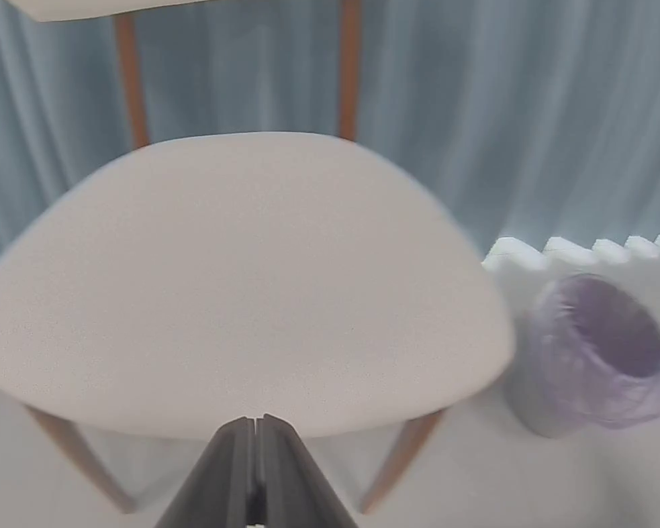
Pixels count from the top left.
Question: If I'm looking through this camera, how far away is the spot at pixel 405,499?
Answer: The camera is 0.555 metres from the spot at pixel 405,499.

Question: What is the Euclidean distance between the spot at pixel 459,345 and the spot at pixel 459,54?
Answer: Estimated: 0.623 metres.

Question: Depth reading at the spot at pixel 558,357?
Answer: 0.531 metres.

Question: Could you estimate how far the spot at pixel 459,54 is from the camera?
Answer: It's about 0.608 metres away.

Question: Is the spot at pixel 156,374 nearer the camera than the spot at pixel 459,345 is? Write 1 for yes and 0 for no.
Answer: 1

Question: the spot at pixel 451,14 further than 1 metre from cam
Write 1 for yes and 0 for no.
Answer: 0

Question: distance camera the spot at pixel 348,490
Answer: I'd say 0.562 metres.

